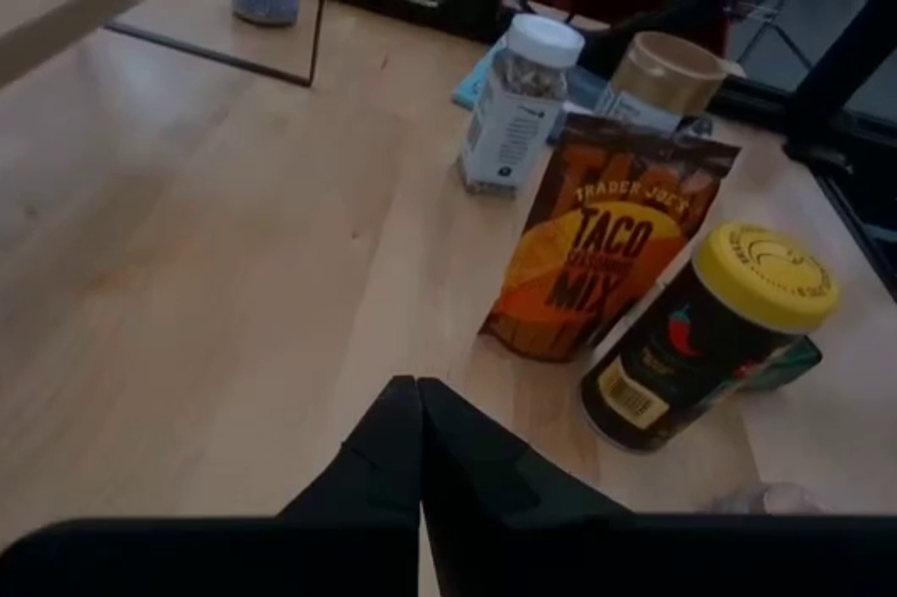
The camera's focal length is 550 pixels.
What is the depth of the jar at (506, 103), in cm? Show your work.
Real size ≈ 4.9 cm
Edges: (481, 94), (554, 121)
Apparent size = √((554 - 481)² + (121 - 94)²) = 78 px
Distance from the camera = focal length × real size / apparent size = 550 × 4.9 / 78 = 34.6 cm
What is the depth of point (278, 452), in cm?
23.1
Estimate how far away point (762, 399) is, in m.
0.31
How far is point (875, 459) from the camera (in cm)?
29.7
